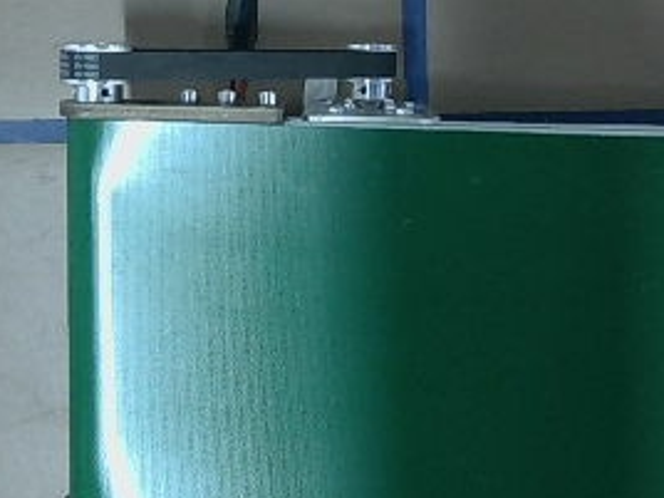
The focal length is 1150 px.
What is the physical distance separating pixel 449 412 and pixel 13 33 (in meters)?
0.236

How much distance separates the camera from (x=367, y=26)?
0.470 metres

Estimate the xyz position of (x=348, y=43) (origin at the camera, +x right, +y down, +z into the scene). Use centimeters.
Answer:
(0.7, -8.5, 47.2)

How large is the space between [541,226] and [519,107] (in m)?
0.081

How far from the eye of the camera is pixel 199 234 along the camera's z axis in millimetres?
416

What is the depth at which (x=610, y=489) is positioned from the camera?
1.417 ft

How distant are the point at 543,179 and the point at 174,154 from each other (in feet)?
0.433

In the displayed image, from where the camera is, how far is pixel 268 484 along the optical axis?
1.426ft

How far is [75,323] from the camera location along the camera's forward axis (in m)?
0.429

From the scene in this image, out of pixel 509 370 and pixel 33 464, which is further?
pixel 33 464

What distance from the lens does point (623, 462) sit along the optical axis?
0.430 m

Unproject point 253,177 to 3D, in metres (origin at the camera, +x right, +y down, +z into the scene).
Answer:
(-0.028, -0.026, 0.412)

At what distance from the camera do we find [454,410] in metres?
0.428

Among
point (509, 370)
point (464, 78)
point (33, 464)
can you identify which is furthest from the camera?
point (33, 464)

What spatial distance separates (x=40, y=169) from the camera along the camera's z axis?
0.486 meters

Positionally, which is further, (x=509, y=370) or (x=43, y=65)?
(x=43, y=65)

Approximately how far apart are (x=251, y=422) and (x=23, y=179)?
150mm

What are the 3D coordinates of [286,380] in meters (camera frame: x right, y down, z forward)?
(-0.017, 0.048, 0.427)

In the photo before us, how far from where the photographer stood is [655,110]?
47.7 cm

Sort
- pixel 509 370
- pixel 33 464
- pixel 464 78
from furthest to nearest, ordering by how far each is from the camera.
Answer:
pixel 33 464 → pixel 464 78 → pixel 509 370

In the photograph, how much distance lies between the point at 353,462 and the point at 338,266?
0.242 ft

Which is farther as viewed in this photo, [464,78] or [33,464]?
[33,464]

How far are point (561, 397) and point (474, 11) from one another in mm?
159
